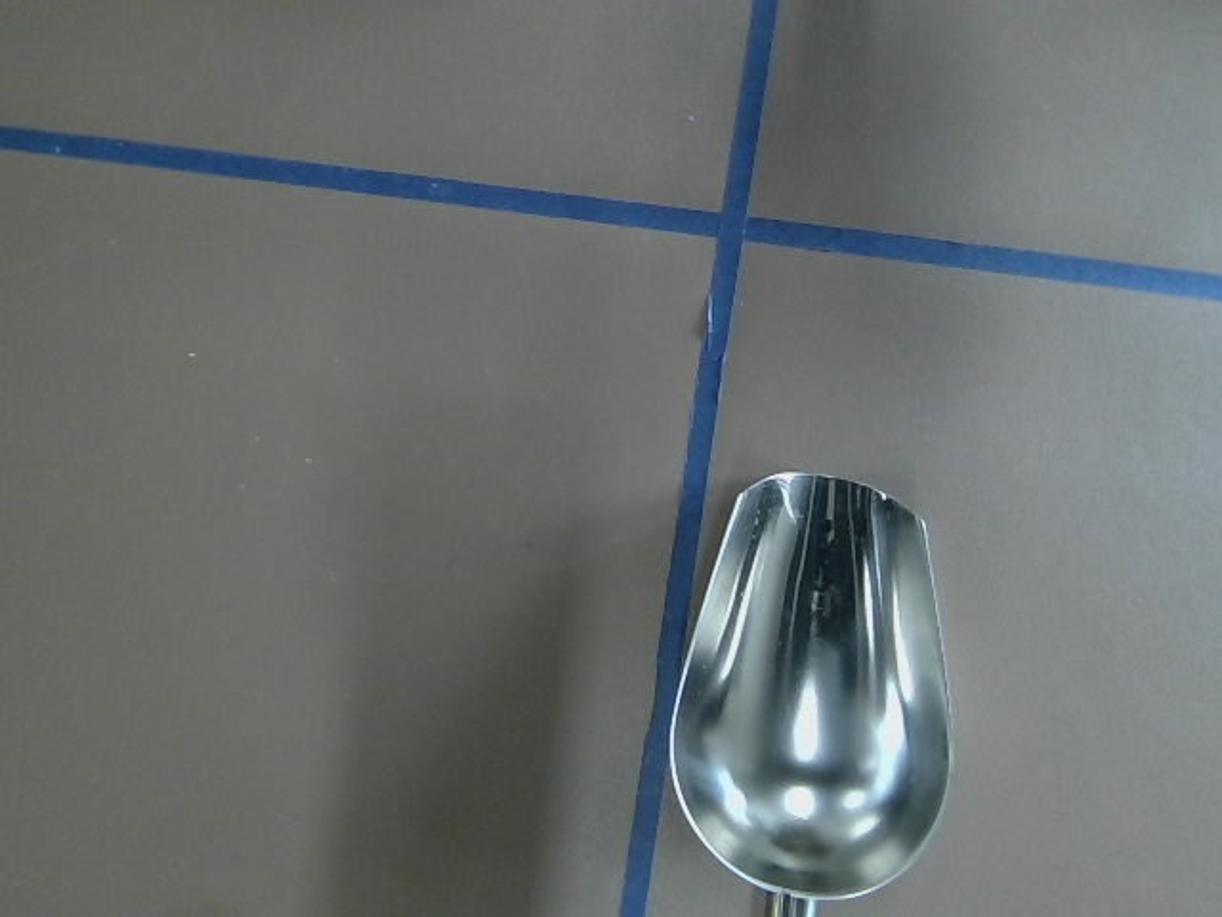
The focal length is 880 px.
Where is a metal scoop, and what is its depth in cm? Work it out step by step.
Pixel: (816, 709)
Endpoints: (683, 672), (948, 721)
Apparent size = √((948 − 683)² + (721 − 672)²) = 269 px
Actual size ≈ 9.8 cm
Depth = focal length × actual size / apparent size = 880 × 9.8 / 269 = 32.1 cm
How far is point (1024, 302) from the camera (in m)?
0.35
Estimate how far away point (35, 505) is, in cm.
37.1
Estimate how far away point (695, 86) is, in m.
0.36
